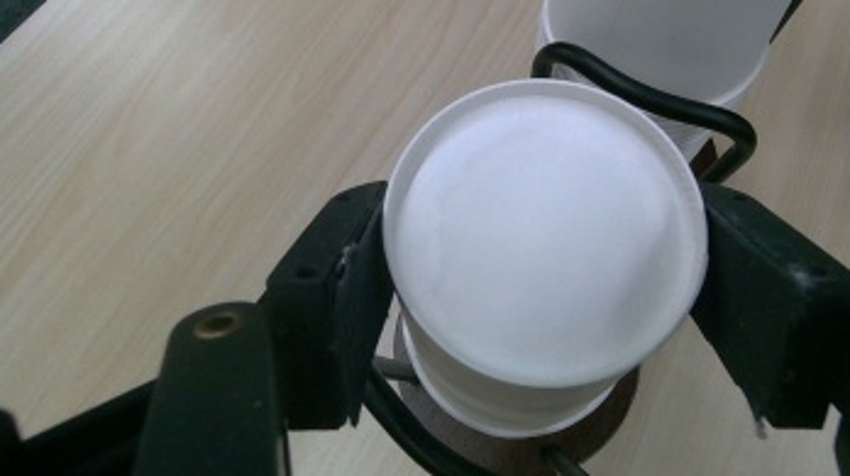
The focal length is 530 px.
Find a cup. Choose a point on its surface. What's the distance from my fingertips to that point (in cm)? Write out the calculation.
Where the fingertips would meet: pixel (532, 221), depth ≈ 11.4 cm
Cup: pixel (545, 216), depth ≈ 8.7 cm
Forward = object depth - fingertip depth = 8.7 - 11.4 = -2.7 cm
Right of the fingertips ≈ 0.0 cm
Down from the fingertips ≈ -0.3 cm
Total distance = √(forward² + right² + down²) = √((-2.7)² + 0.0² + (-0.3)²) = 2.7 cm
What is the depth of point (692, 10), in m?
0.129
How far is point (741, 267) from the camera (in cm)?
8.0
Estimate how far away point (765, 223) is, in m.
0.083
